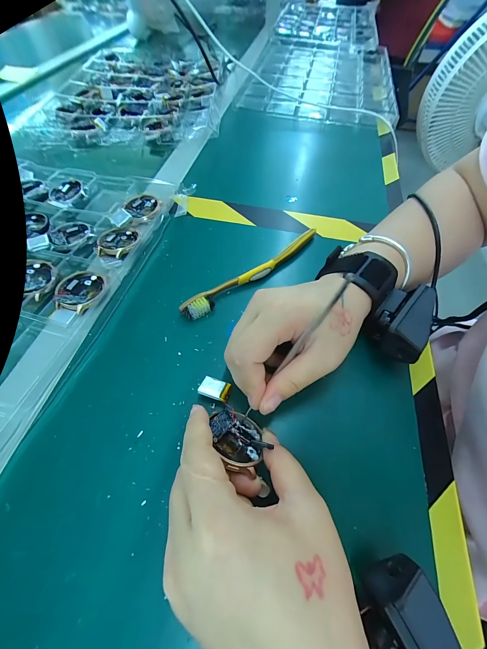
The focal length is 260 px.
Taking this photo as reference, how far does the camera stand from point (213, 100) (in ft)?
1.607

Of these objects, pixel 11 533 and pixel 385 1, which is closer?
pixel 11 533

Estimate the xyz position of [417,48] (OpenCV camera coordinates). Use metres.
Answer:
(0.764, -1.213, 1.154)

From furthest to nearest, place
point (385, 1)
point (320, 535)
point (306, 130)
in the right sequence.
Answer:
1. point (385, 1)
2. point (306, 130)
3. point (320, 535)

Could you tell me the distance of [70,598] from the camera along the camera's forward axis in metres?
0.146

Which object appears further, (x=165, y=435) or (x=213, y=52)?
(x=213, y=52)

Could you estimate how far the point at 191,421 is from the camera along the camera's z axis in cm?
16.4

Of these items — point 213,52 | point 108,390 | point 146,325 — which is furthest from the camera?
point 213,52

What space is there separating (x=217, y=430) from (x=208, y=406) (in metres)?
0.033

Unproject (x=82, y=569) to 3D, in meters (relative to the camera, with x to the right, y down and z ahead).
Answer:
(-0.093, 0.142, 0.152)

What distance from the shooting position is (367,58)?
2.094 ft

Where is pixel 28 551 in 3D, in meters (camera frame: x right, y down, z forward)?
(-0.128, 0.135, 0.156)

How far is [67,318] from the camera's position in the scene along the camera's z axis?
0.782ft

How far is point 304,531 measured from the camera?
0.119 m

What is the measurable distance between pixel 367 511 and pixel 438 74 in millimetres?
768

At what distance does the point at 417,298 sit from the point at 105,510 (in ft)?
0.899

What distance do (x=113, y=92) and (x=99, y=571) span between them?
28.56 inches

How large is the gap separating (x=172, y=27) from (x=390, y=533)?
1.312m

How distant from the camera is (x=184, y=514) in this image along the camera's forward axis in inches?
4.84

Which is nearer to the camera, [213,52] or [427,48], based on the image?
[213,52]

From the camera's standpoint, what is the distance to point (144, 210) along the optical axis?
324 mm

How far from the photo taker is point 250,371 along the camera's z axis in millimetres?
163

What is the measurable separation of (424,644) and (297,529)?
0.222 ft
